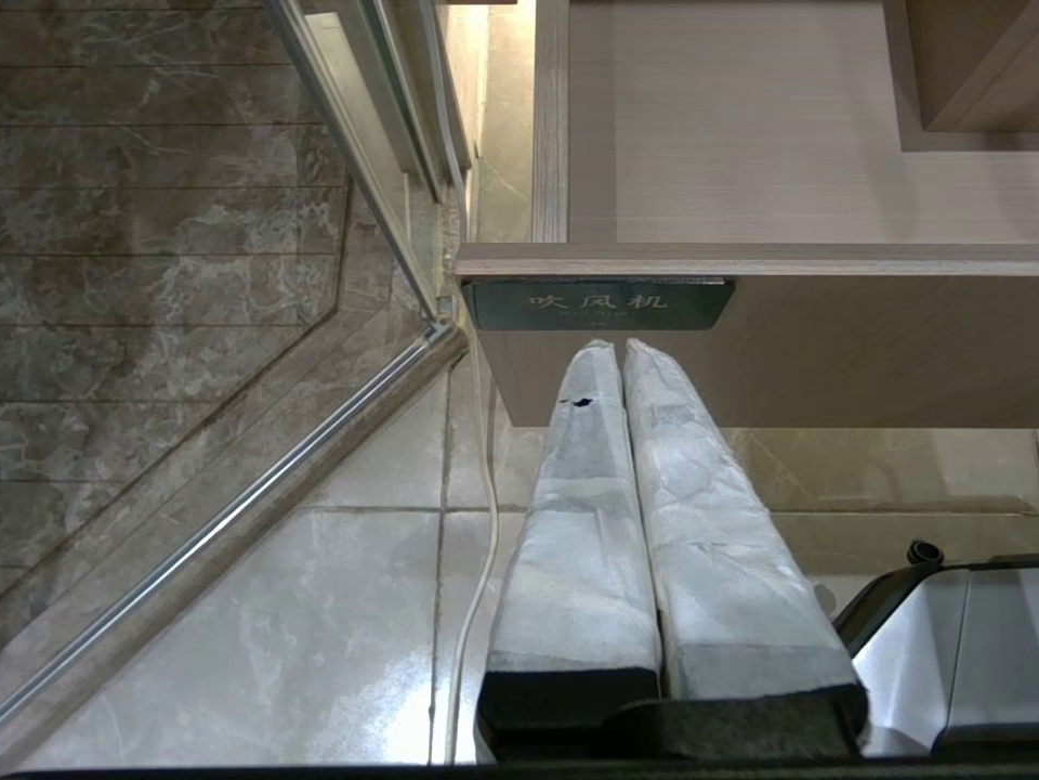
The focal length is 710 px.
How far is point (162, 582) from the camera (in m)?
0.59
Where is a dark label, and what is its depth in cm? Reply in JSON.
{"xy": [597, 306], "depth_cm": 25.0}
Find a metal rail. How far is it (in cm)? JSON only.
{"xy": [192, 544], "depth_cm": 60.2}
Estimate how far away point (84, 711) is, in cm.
58.1
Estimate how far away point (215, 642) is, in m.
0.59
